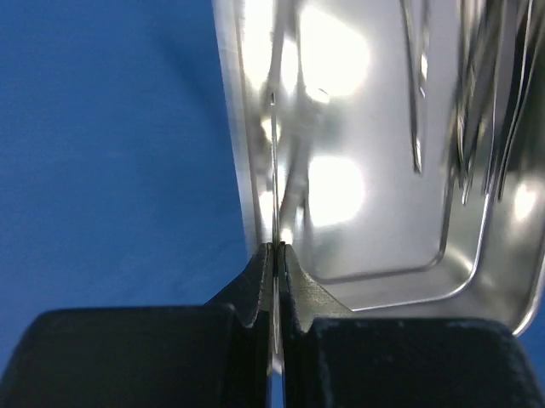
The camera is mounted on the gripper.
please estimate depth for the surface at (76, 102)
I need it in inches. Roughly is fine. 6
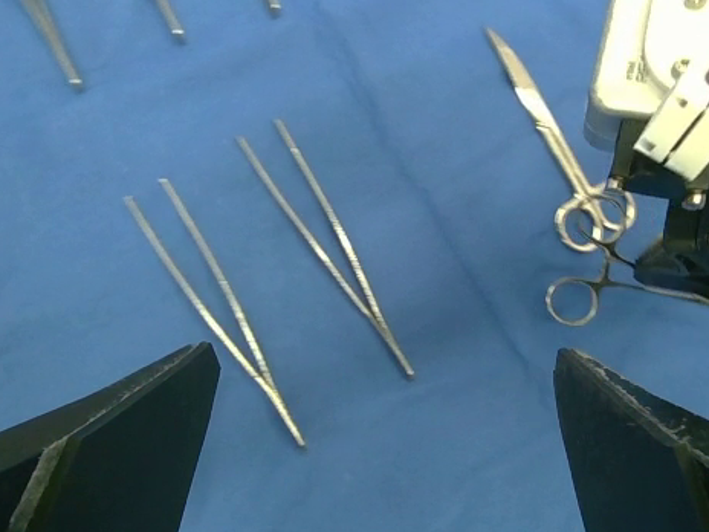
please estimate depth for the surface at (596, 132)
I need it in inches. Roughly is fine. 6
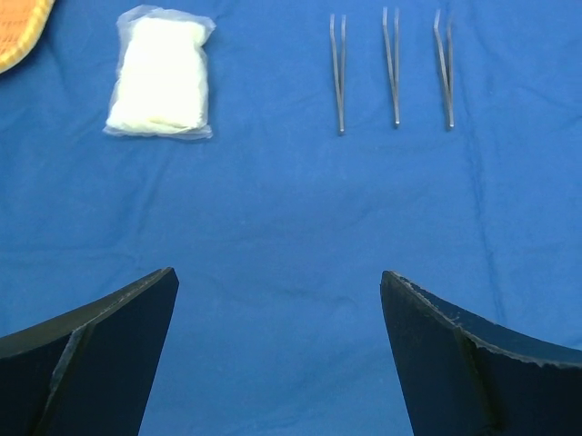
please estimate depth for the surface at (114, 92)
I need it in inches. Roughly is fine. 12
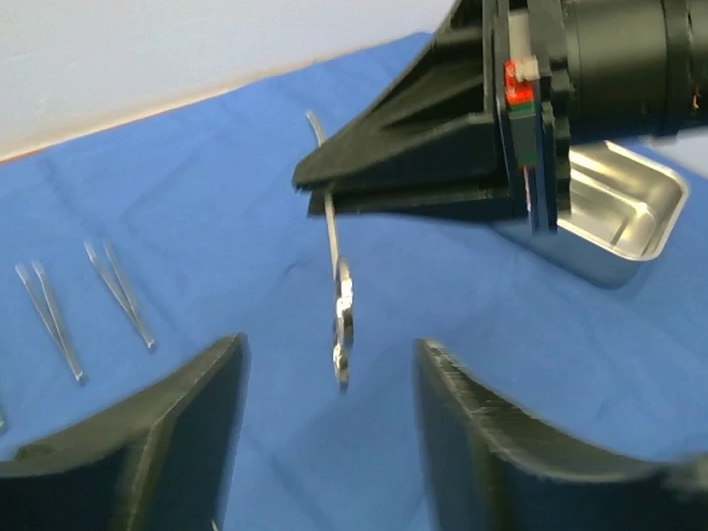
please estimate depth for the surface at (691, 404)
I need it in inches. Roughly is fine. 15
